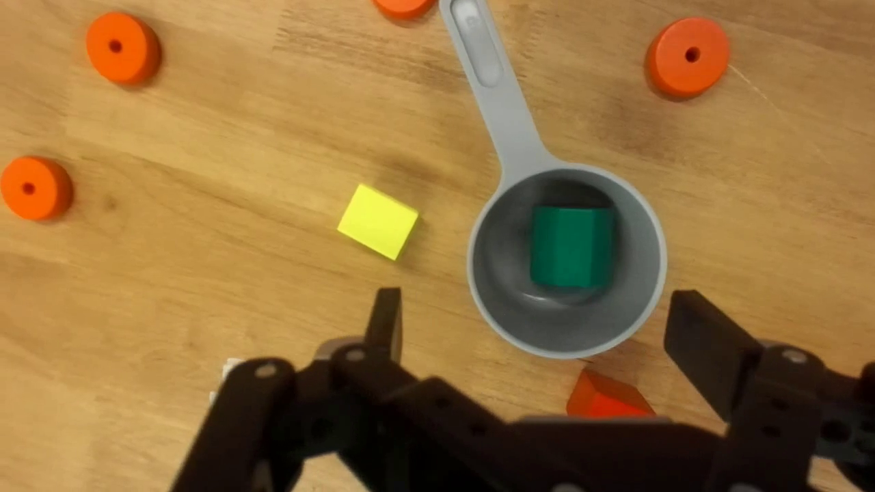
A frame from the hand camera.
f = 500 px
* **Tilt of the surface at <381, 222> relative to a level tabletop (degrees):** 2°
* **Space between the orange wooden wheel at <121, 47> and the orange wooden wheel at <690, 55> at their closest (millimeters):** 257 mm
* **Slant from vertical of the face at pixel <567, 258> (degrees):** 88°
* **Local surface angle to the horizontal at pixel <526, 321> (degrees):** 82°
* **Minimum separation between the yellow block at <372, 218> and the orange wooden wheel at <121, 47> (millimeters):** 132 mm
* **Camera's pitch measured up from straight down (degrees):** 10°
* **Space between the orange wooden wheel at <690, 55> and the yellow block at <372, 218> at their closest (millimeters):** 133 mm
